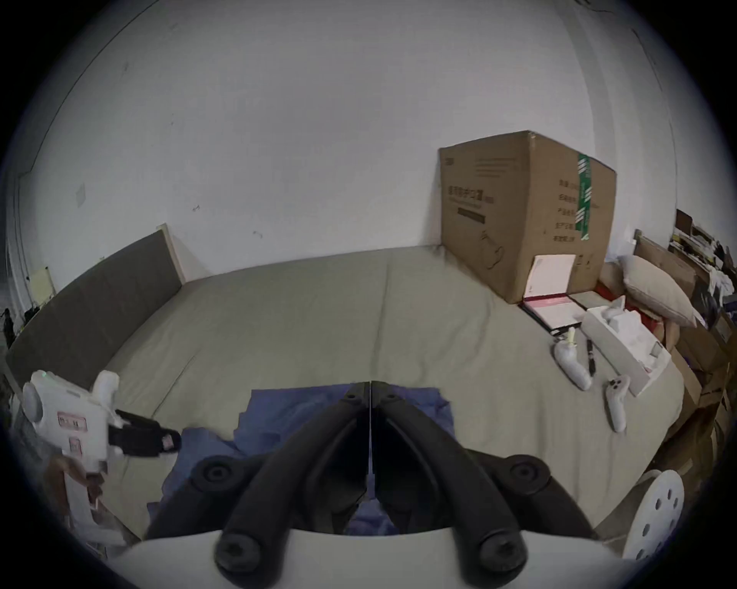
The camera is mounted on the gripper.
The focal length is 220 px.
Depth comparison of the spot at pixel column 255, row 442 and the spot at pixel column 212, row 409: the farther is the spot at pixel column 212, row 409.
The distance separating the spot at pixel column 312, row 405 and the spot at pixel column 308, row 409 is roughly 10 millimeters.
The camera is separated from the spot at pixel column 312, row 405 by 339 millimeters.
